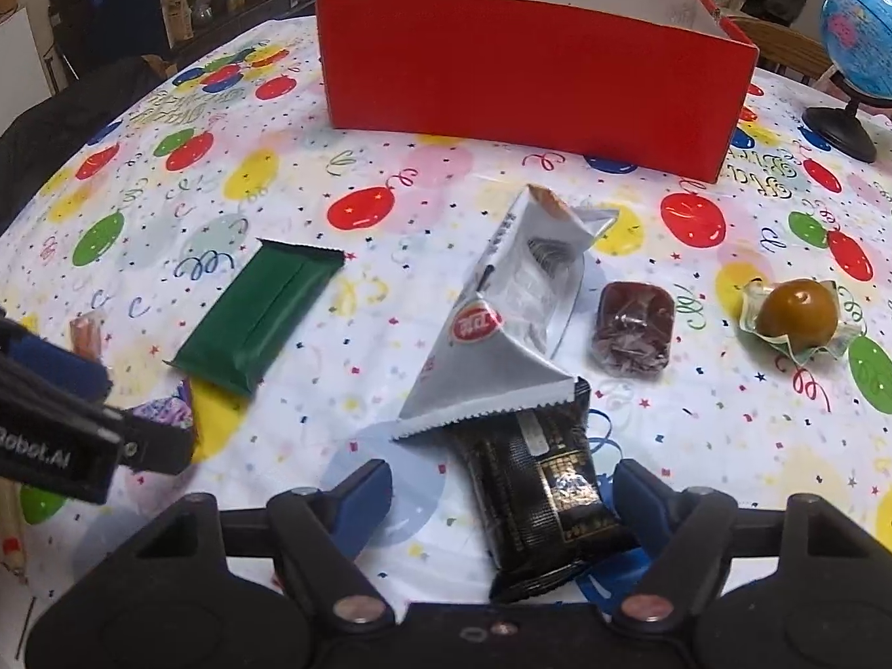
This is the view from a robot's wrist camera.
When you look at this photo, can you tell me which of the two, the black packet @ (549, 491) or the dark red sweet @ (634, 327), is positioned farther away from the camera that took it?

The dark red sweet

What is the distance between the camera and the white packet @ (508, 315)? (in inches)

6.4 inches

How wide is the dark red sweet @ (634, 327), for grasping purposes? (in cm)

3.3 centimetres

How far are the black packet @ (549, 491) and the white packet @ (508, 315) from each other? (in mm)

59 millimetres

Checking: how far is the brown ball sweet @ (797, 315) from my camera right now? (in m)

0.201 metres

